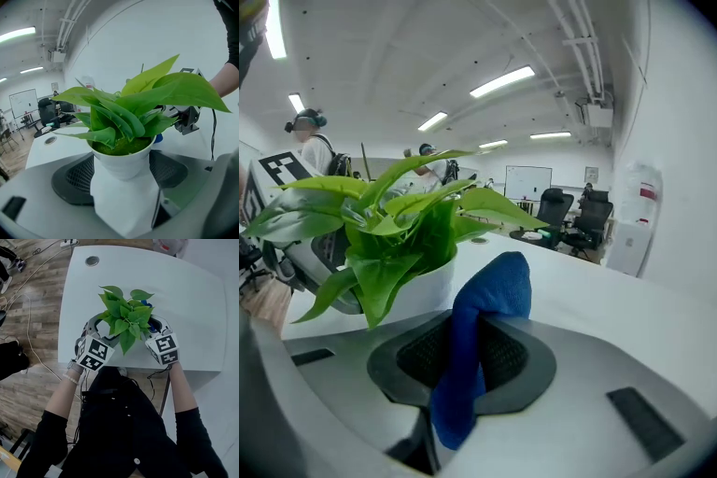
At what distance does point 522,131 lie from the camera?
4029 mm

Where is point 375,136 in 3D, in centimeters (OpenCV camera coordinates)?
(-316.9, -327.1, 323.6)

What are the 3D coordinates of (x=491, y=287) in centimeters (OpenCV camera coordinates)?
(0.9, 3.3, 9.3)

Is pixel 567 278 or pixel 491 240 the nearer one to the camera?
pixel 567 278

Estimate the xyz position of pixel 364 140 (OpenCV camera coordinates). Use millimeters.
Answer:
(-3472, -3082, 3097)

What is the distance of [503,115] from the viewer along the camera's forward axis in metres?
3.326

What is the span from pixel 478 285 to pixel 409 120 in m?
5.673

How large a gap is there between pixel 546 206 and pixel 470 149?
4723mm

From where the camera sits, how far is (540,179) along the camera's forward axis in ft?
10.976

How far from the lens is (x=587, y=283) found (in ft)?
0.861

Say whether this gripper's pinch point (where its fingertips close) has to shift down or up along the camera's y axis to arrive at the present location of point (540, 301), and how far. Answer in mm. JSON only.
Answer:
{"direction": "down", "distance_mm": 55}

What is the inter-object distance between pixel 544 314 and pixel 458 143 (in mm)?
6169

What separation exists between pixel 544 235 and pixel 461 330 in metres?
1.869

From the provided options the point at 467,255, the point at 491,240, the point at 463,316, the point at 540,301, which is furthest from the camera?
the point at 491,240

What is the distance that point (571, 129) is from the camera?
328.3 centimetres

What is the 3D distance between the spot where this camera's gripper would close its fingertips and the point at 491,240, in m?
0.419

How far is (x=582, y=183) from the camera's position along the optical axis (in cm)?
405.3

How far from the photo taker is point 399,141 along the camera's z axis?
147.55 inches

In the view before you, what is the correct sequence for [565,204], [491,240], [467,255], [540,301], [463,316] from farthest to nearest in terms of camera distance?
[565,204]
[491,240]
[467,255]
[540,301]
[463,316]

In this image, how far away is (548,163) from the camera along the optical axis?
4.426 meters

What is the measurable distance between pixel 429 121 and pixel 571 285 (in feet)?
13.671

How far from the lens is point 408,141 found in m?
3.915

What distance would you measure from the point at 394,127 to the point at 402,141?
547 millimetres

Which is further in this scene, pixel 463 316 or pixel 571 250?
pixel 571 250

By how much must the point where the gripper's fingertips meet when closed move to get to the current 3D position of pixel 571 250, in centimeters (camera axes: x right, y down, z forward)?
(140.2, 11.9, 179.7)

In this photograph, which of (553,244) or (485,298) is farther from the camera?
(553,244)
